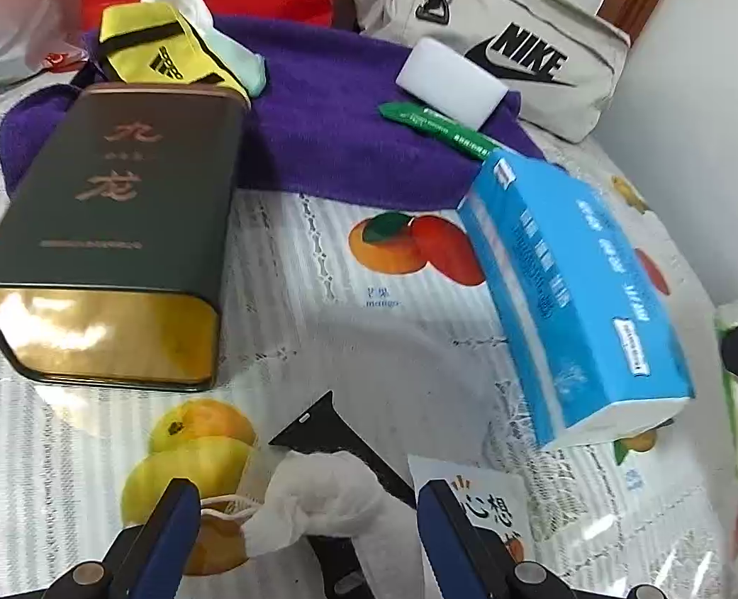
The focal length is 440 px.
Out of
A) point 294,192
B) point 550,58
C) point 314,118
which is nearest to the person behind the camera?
point 294,192

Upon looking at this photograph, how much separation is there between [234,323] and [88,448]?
77mm

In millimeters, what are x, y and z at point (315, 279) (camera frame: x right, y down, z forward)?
(-24, -9, 201)

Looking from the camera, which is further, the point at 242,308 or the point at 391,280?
the point at 391,280

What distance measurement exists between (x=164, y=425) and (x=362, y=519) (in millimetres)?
77

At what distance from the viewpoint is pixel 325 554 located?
4.98 inches

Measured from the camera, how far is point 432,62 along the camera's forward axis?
32.1 centimetres

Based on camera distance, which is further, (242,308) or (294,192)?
(294,192)

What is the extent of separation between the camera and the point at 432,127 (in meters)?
0.306

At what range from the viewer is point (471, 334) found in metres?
0.216

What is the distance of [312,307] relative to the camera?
0.191 meters

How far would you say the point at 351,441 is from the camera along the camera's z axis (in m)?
0.158

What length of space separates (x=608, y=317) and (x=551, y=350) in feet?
0.102

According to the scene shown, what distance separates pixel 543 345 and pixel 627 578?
13.1 cm

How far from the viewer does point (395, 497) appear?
5.51 inches

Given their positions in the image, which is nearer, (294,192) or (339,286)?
(339,286)

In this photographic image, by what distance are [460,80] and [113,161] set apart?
0.287 m

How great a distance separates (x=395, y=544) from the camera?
0.428 ft

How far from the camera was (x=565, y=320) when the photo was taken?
0.179m

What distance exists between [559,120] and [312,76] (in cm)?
29.8

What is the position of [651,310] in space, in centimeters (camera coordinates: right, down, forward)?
(14.5, -0.2, 18.9)

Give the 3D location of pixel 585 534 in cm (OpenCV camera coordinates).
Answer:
(10.8, 10.4, 16.7)

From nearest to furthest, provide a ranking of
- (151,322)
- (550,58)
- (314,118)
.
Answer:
(151,322), (314,118), (550,58)
